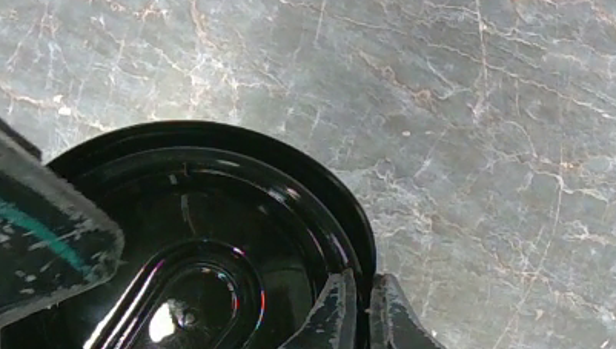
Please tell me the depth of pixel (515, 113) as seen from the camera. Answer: Pixel (515, 113) lies at roughly 34.7 centimeters from the camera.
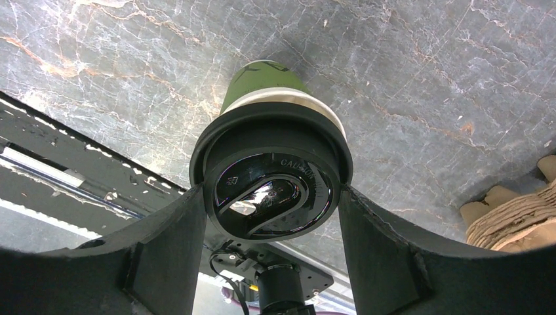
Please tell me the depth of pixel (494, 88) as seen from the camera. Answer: Pixel (494, 88) lies at roughly 29.6 centimeters from the camera.
